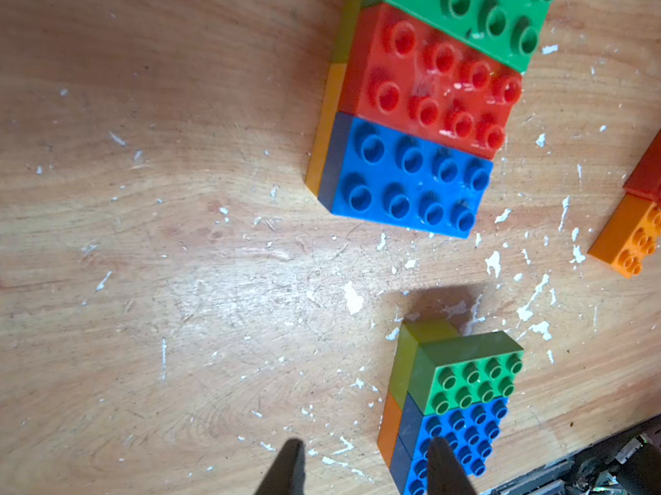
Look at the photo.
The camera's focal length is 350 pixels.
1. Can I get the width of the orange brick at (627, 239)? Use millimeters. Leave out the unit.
37
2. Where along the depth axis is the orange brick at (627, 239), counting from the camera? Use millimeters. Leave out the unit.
244
